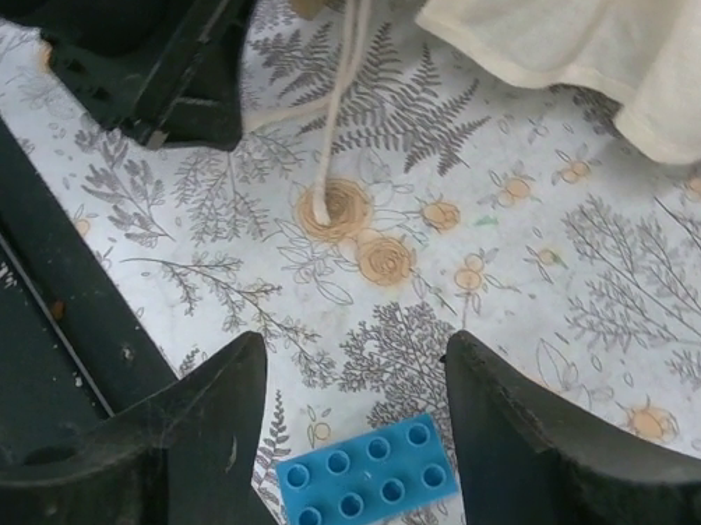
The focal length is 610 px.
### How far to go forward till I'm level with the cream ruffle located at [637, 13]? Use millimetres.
169mm

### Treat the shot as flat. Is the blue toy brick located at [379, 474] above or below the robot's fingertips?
Below

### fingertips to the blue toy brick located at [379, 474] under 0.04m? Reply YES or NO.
NO

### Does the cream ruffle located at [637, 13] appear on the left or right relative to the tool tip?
Right

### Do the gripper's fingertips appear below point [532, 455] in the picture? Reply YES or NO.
NO

